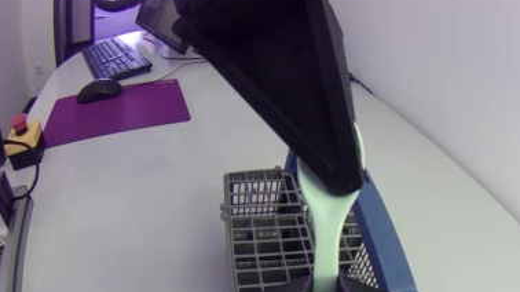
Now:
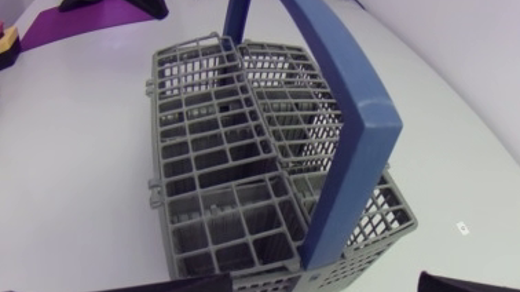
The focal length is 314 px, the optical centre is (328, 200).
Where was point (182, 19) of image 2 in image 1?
[208, 120]
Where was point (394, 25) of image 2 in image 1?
[401, 108]
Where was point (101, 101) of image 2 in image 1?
[151, 217]
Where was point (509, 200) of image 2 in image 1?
out of view
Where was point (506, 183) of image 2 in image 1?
out of view
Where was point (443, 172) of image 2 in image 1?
[468, 258]
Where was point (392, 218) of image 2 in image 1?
out of view
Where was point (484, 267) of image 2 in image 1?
out of view
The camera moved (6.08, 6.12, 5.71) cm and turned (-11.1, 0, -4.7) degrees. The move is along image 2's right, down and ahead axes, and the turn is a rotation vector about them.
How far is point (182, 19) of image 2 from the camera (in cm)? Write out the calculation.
In image 1: (208, 120)
Lens distortion: too large to triangulate
Depth ≈ 49.5 cm
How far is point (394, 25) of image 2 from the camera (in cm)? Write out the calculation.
In image 1: (401, 108)
Lens distortion: too large to triangulate
Depth ≈ 73.0 cm
